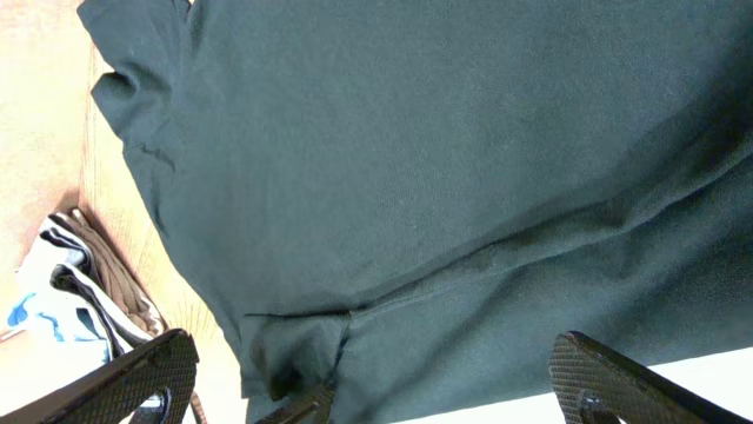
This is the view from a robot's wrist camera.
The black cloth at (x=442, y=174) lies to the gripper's right.
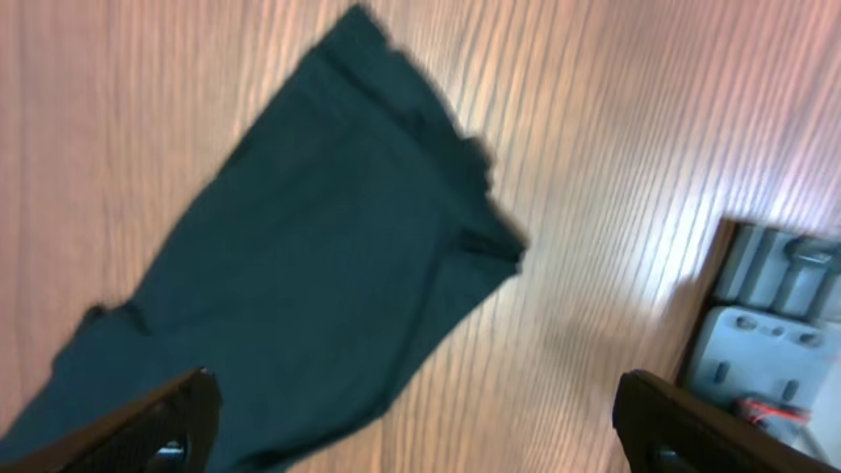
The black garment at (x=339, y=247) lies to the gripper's left.
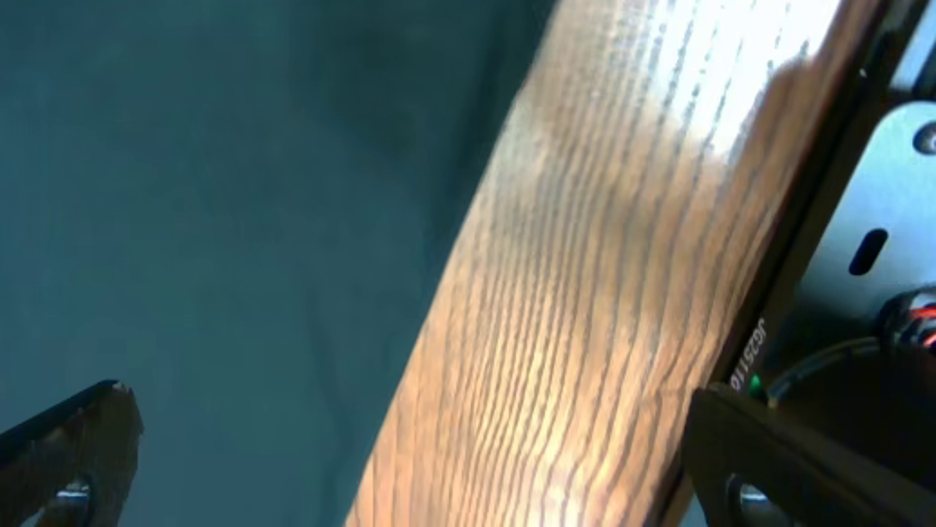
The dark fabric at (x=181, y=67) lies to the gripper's left.
